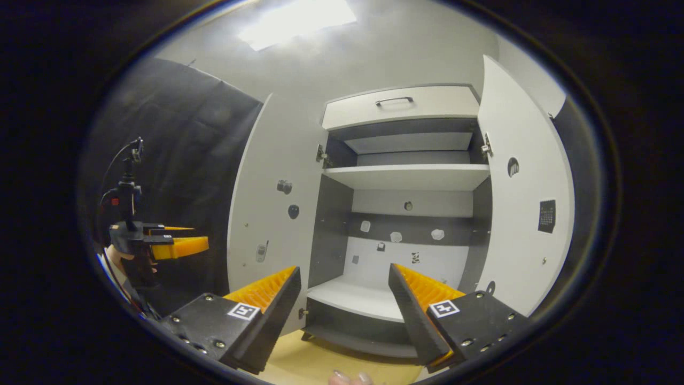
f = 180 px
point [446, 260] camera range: 497 millimetres
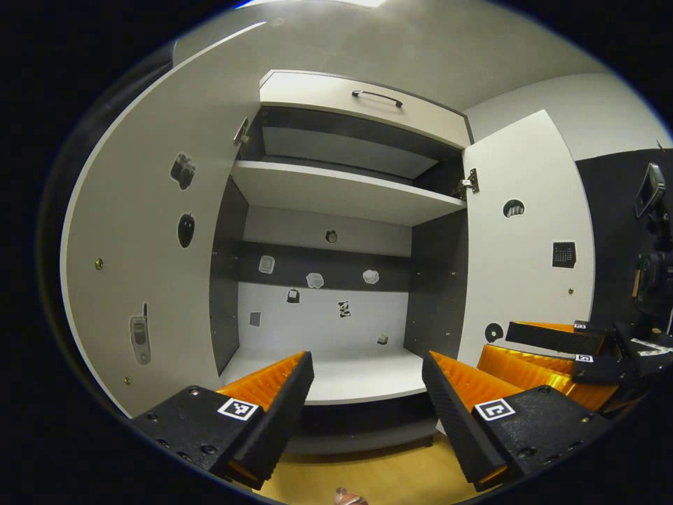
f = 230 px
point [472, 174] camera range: 389 millimetres
